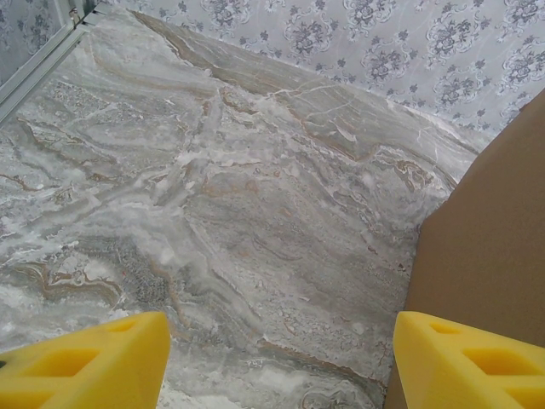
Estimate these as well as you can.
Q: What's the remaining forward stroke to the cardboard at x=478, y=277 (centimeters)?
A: 11.2 centimeters.
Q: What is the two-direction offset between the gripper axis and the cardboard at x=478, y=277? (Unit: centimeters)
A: Right: 13.2 centimeters, then down: 6.8 centimeters.
